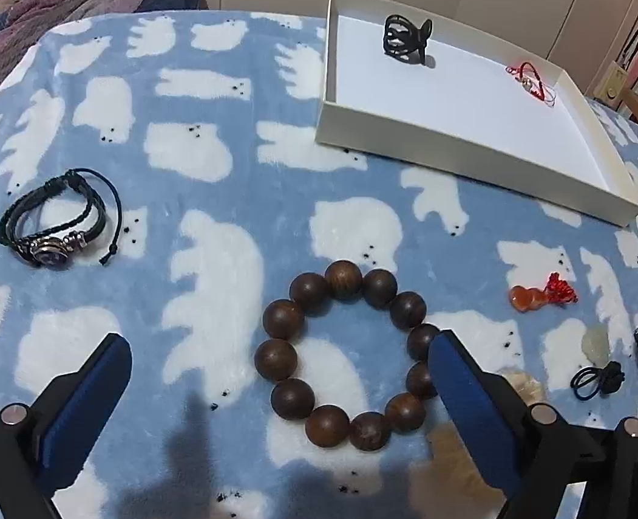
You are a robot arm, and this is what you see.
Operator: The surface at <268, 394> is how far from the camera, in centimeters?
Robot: 16.6 centimeters.
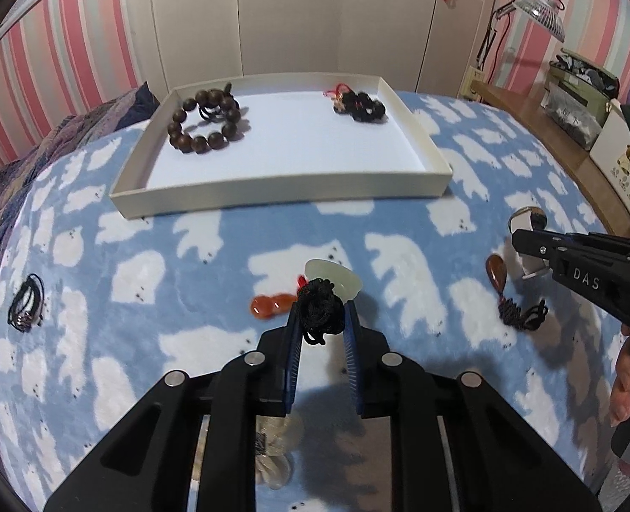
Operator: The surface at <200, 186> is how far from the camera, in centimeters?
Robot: 19.9 centimeters.
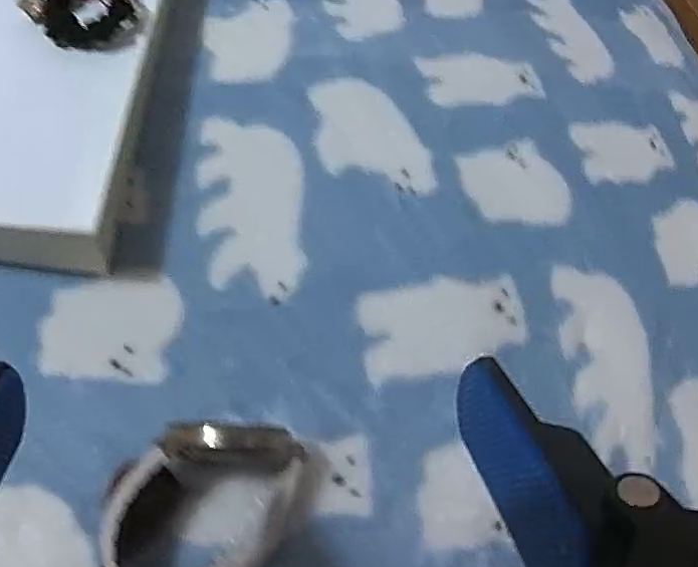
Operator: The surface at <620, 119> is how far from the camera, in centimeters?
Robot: 35.0 centimeters.
